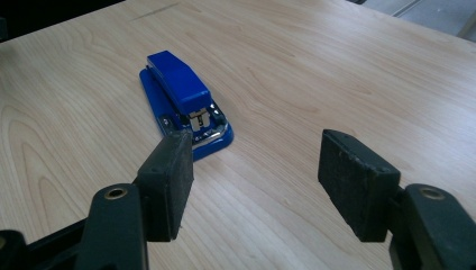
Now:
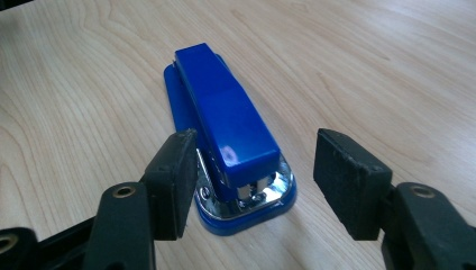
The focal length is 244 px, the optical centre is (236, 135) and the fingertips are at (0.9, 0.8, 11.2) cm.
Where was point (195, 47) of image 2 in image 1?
[161, 53]
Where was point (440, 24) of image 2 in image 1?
[330, 34]
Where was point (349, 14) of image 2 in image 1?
[269, 30]
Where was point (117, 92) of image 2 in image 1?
[105, 91]
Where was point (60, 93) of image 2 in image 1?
[60, 96]
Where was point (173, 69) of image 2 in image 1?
[146, 71]
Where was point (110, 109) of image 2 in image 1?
[101, 101]
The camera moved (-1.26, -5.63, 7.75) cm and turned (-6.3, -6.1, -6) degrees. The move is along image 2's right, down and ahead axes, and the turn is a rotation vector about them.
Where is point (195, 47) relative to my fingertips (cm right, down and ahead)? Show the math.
Match in image 1: (161, 53)
Lens distortion: small
With the camera's turn undone = (161, 53) rotated by (6.3, 6.1, 6) degrees = (196, 18)
Disparity in y = 18 − 47 = -29 px
Pixels from centre = 18 − 135 = -117 px
Depth = (focal length × move down − pixels from centre × move ahead) ÷ disparity = (244 × (-5.63) − (-117) × 7.75) ÷ (-29) = (-1373.72 − (-906.75)) ÷ (-29) = -466.97 ÷ (-29) = 16.1 cm
Right of the camera = (x − centre x) × depth ÷ focal length = (195 − 236) × 16.1 ÷ 244 = -2.7 cm
Down from the camera = (y − centre y) × depth ÷ focal length = (47 − 135) × 16.1 ÷ 244 = -5.8 cm
Offset = (right, down, depth) − fingertips = (-2.7, -5.8, 16.1) − (0.9, 0.8, 11.2) = (-3.6, -6.6, 4.9) cm
Between the fingers? no
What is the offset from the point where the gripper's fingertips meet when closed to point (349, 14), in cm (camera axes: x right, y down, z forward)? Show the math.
Match in image 1: (269, 30)
Lens distortion: small
With the camera's turn undone = (269, 30) rotated by (6.3, 6.1, 6) degrees = (312, -1)
Disparity in x = 312 − 349 = -37 px
Pixels from centre = 312 − 236 = 76 px
Depth = (focal length × move right − pixels from centre × move ahead) ÷ disparity = (244 × (-1.26) − 76 × 7.75) ÷ (-37) = (-307.44 − 589) ÷ (-37) = -896.44 ÷ (-37) = 24.2 cm
Right of the camera = (x − centre x) × depth ÷ focal length = (349 − 236) × 24.2 ÷ 244 = 11.2 cm
Down from the camera = (y − centre y) × depth ÷ focal length = (14 − 135) × 24.2 ÷ 244 = -12.0 cm
Offset = (right, down, depth) − fingertips = (11.2, -12.0, 24.2) − (0.9, 0.8, 11.2) = (10.3, -12.8, 13.0) cm
Between the fingers? no
